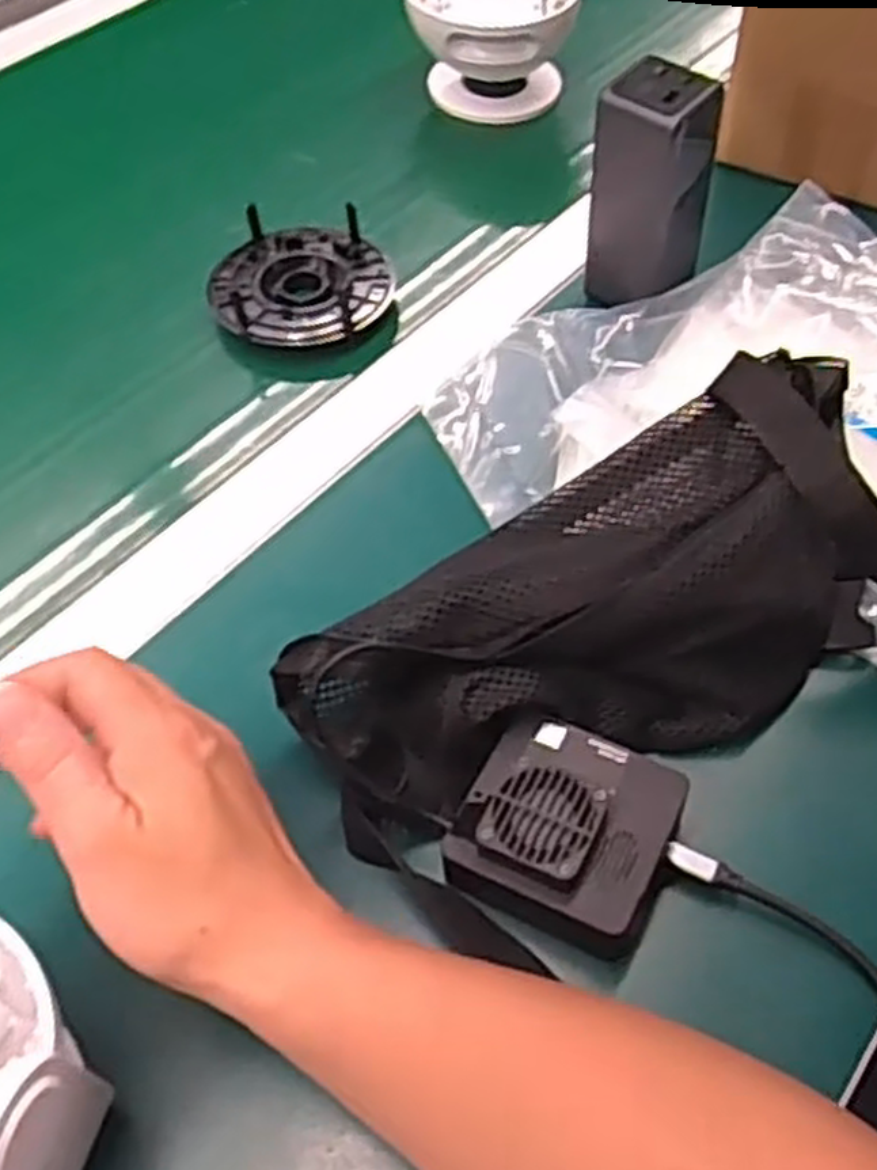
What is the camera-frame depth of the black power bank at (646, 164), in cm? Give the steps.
Edge pixels: (653, 55), (615, 306)
True size across the line of sight ≈ 13.7 cm
Size in pixels = sqrt((653 - 615)^2 + (306 - 55)^2) = 254 px
Focal length ≈ 1080 px
Depth = focal length * true size / size in pixels = 1080 * 13.7 / 254 = 58.3 cm
